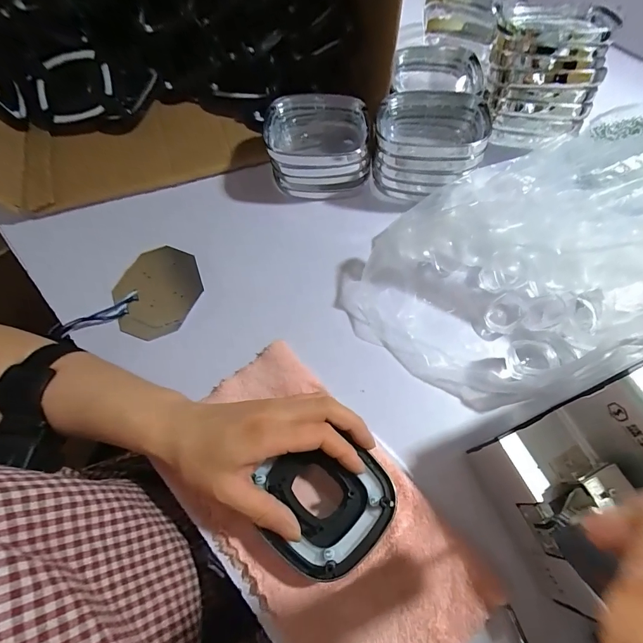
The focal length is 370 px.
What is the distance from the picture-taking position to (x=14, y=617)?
18.6 centimetres

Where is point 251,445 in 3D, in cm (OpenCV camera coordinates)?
(-5.0, 9.1, 26.6)

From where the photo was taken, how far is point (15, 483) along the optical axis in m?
0.234

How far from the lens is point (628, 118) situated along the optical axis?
470mm

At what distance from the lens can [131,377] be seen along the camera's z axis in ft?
1.064

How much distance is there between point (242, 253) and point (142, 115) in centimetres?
21.1

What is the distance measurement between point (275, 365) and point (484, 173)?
0.982 ft

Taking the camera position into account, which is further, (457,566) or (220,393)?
(220,393)

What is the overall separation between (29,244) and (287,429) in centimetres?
51.5

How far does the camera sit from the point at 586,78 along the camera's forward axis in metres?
0.394

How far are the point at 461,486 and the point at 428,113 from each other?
406mm

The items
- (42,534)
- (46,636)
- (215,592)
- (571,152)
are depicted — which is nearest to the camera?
(46,636)

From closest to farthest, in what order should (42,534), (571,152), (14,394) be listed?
(42,534) < (14,394) < (571,152)

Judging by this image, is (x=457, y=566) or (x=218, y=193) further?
(x=218, y=193)

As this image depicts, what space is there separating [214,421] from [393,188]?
31.5cm

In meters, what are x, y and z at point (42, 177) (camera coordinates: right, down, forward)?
(-0.325, -0.166, 0.477)

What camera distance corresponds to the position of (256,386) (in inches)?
14.00

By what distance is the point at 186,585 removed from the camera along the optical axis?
28.4 centimetres

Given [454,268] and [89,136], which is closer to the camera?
[454,268]

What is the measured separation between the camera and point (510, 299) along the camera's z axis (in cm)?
37.0

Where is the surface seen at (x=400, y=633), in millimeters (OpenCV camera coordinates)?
(60, 237, 257)

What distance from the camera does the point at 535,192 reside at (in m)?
0.405

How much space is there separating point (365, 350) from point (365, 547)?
0.582ft
